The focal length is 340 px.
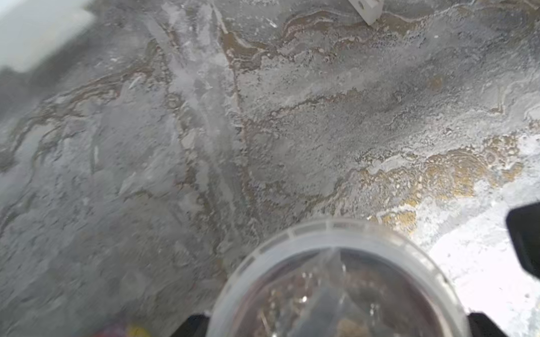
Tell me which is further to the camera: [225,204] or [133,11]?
[133,11]

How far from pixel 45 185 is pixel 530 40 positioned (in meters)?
0.30

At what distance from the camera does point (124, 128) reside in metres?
0.22

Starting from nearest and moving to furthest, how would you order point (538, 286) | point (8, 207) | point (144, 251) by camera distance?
point (538, 286), point (144, 251), point (8, 207)

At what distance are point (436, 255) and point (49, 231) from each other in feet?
0.73

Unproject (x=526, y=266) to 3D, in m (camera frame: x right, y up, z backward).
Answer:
(0.074, -0.027, -0.087)

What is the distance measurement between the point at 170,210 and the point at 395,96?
5.72 inches

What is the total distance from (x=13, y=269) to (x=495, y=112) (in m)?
0.29

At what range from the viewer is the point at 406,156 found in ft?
0.60

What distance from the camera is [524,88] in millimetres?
170

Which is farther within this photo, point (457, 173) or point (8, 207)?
point (8, 207)

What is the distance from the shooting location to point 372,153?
18.9cm

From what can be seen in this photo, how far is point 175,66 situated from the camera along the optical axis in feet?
0.72

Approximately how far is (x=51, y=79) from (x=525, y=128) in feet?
0.94

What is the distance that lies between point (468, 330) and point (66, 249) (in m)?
0.22

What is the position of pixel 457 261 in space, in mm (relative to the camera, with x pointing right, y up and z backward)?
(104, -48, -174)

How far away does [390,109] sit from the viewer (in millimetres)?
187

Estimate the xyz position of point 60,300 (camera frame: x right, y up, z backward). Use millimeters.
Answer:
(-114, -68, -225)

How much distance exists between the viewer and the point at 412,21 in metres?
0.19

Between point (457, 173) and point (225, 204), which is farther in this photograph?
point (225, 204)

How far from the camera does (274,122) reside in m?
0.20

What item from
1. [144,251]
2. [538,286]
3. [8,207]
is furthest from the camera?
[8,207]

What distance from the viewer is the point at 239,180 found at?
0.675 ft
